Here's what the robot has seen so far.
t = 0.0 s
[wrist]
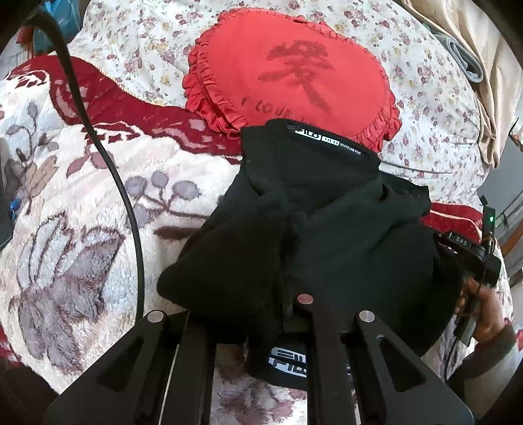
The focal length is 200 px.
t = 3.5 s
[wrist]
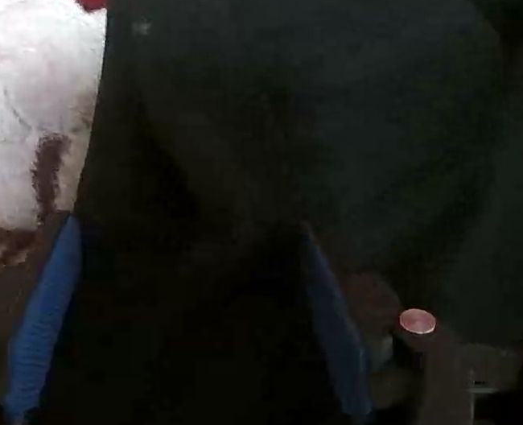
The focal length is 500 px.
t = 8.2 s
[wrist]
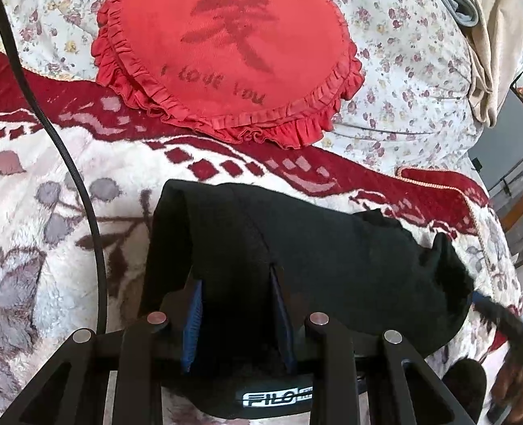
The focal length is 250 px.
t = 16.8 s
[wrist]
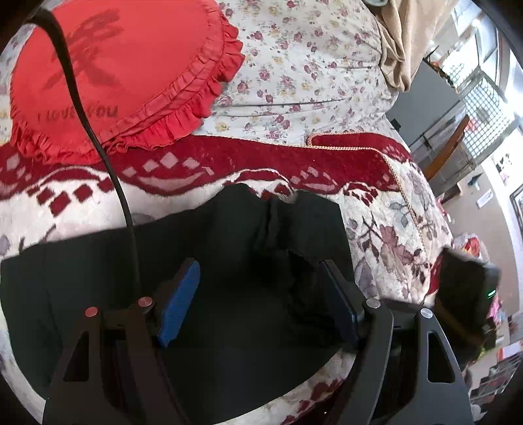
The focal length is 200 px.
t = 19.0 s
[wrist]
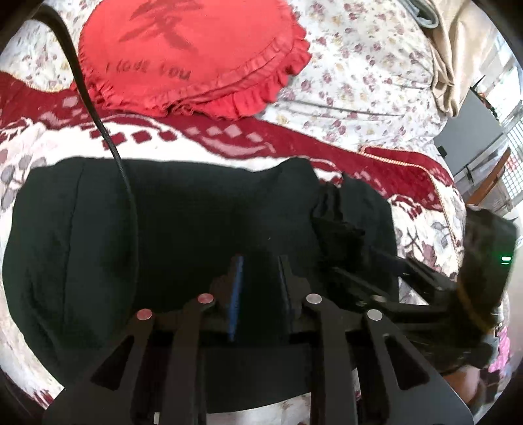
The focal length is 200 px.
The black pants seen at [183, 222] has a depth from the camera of 5.1 inches.
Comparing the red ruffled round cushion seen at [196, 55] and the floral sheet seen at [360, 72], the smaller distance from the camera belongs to the red ruffled round cushion.
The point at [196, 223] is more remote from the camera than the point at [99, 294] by 2.0 inches.
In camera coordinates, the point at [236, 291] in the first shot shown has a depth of 3.0 inches.
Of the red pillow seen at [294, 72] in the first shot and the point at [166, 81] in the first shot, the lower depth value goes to the red pillow seen at [294, 72] in the first shot.
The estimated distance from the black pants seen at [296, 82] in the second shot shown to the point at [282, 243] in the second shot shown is 2.2 inches.
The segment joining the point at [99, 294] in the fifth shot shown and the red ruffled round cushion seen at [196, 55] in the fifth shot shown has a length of 11.4 inches.
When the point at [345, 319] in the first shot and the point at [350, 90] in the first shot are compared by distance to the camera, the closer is the point at [345, 319] in the first shot.
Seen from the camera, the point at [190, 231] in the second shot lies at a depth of 5.3 inches.
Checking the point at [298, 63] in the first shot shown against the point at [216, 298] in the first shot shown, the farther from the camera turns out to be the point at [298, 63] in the first shot shown.
